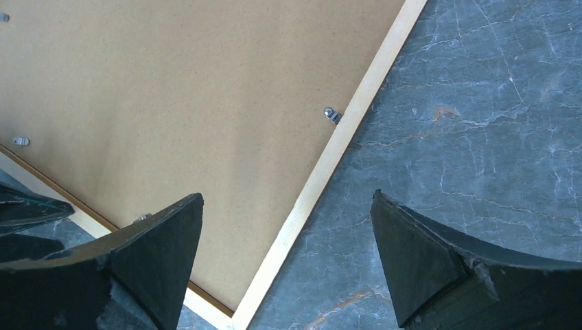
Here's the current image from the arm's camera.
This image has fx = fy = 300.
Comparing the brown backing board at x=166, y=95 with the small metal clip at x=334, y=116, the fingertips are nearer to the small metal clip.
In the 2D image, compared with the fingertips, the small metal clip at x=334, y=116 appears higher.
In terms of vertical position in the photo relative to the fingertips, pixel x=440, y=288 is further down.
